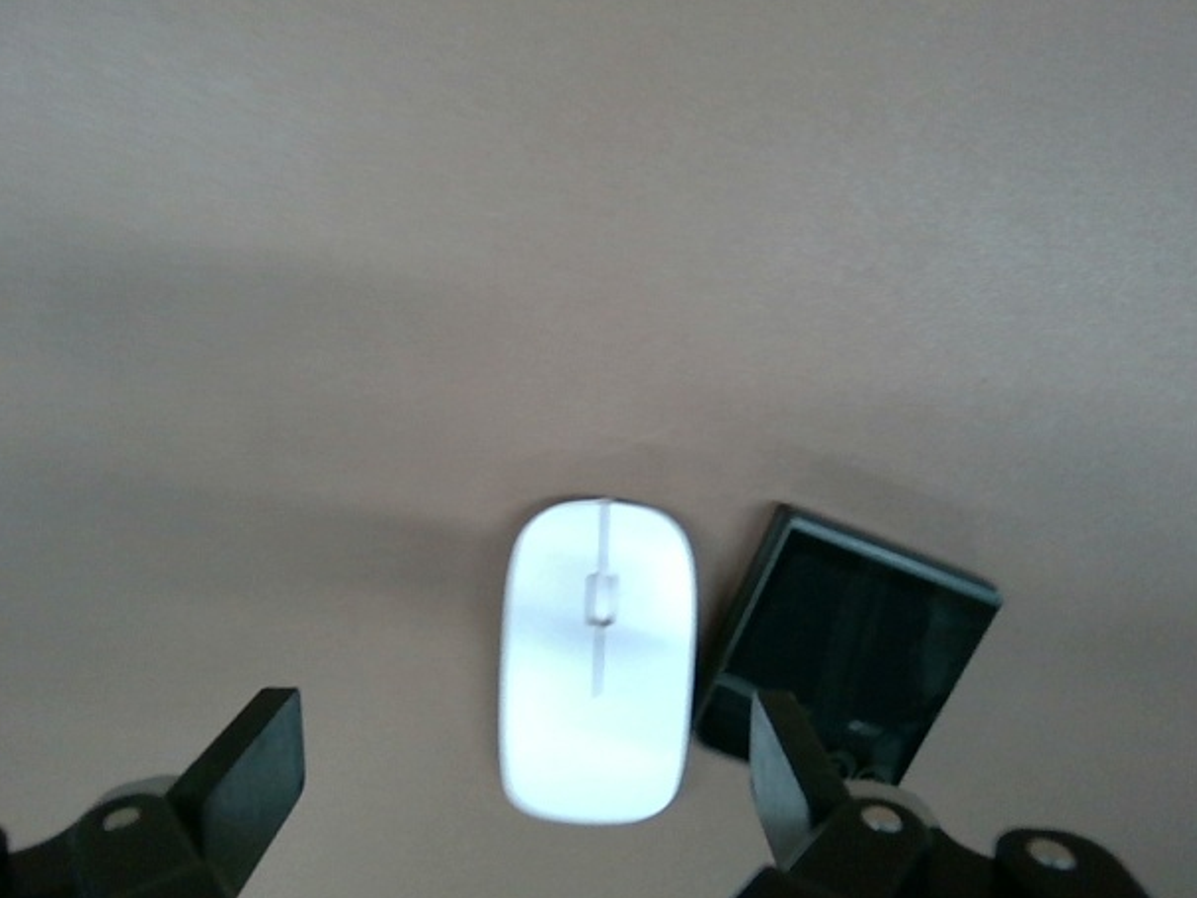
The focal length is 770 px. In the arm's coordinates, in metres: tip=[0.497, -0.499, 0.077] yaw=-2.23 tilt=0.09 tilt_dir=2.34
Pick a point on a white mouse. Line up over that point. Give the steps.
White mouse: at (601, 573)
Going straight down, the gripper lands at: (542, 618)
Gap right in the picture ≈ 0.017 m
Gap up in the picture ≈ 0.013 m
Picture right, in the arm's axes = (cos(yaw), sin(yaw)) = (cos(-2.23), sin(-2.23)) = (-0.612, -0.790)
Picture up, in the arm's axes = (-sin(yaw), cos(yaw)) = (0.790, -0.612)
Move = gap right × picture right + gap up × picture up = 0.017 × (-0.612, -0.790) + 0.013 × (0.790, -0.612) = (0.000, -0.021) m
Target = tip + move = (0.497, -0.499) + (0.000, -0.021) = (0.497, -0.520) m
Length of the move = √(0.000² + (-0.021)²) = 0.021 m
Already lined up (within 0.02 m)? 0.021 ≥ 0.02, so no
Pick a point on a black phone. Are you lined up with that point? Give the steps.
Black phone: at (852, 622)
Going straight down, the gripper lands at: (542, 618)
Gap right in the picture ≈ 0.095 m
Gap up in the picture ≈ -0.009 m
Picture right, in the arm's axes = (cos(yaw), sin(yaw)) = (cos(-2.23), sin(-2.23)) = (-0.612, -0.790)
Picture up, in the arm's axes = (-sin(yaw), cos(yaw)) = (0.790, -0.612)
Move = gap right × picture right + gap up × picture up = 0.095 × (-0.612, -0.790) + (-0.009) × (0.790, -0.612) = (-0.065, -0.070) m
Target = tip + move = (0.497, -0.499) + (-0.065, -0.070) = (0.432, -0.569) m
Length of the move = √((-0.065)² + (-0.070)²) = 0.096 m
Lined up (within 0.02 m)? 0.096 ≥ 0.02, so no
